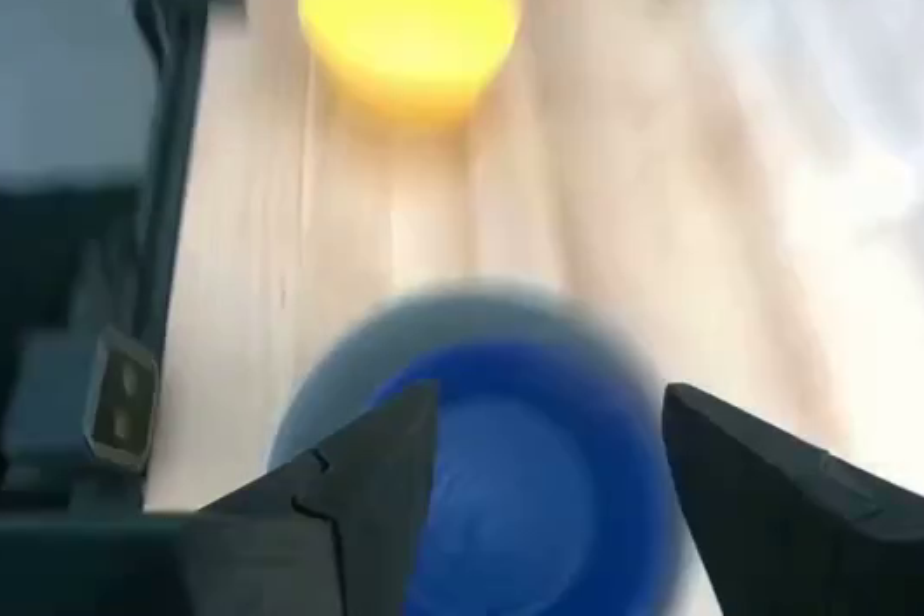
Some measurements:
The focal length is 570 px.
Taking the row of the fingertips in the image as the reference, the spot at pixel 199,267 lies above it.
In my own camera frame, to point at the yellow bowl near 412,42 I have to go up.
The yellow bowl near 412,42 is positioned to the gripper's left.
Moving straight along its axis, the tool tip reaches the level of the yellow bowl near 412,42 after 258 mm.
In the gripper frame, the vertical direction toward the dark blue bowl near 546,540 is down.
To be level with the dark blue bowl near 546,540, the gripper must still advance 87 mm.
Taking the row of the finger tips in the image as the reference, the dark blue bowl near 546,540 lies below it.
